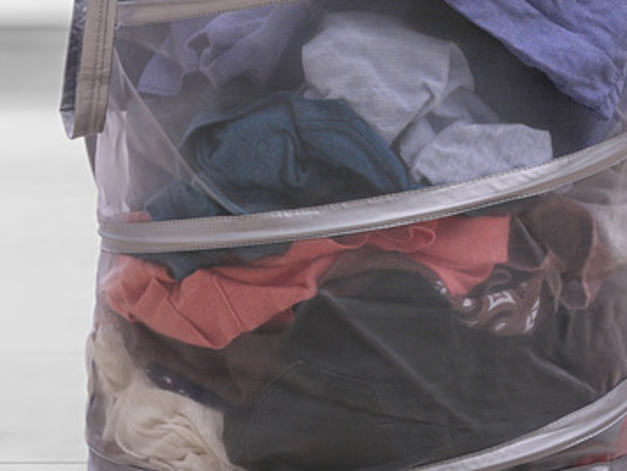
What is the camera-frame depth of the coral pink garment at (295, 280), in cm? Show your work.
Opposite edges: (106, 303), (507, 259)
Physical span across the line of sight ≈ 25.1 cm
Apparent span = √((507 - 106)² + (303 - 259)²) = 403 px
Focal length ≈ 3350 px
Depth = focal length × physical span / apparent span = 3350 × 25.1 / 403 = 208.6 cm
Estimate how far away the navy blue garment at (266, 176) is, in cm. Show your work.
Opposite edges: (145, 212), (381, 135)
Physical span across the line of sight ≈ 15.4 cm
Apparent span = √((381 - 145)² + (212 - 135)²) = 248 px
Depth = focal length × physical span / apparent span = 3350 × 15.4 / 248 = 208.0 cm
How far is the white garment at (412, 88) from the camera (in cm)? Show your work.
Opposite edges: (326, 15), (523, 167)
Physical span across the line of sight ≈ 15.4 cm
Apparent span = √((523 - 326)² + (167 - 15)²) = 249 px
Depth = focal length × physical span / apparent span = 3350 × 15.4 / 249 = 207.2 cm
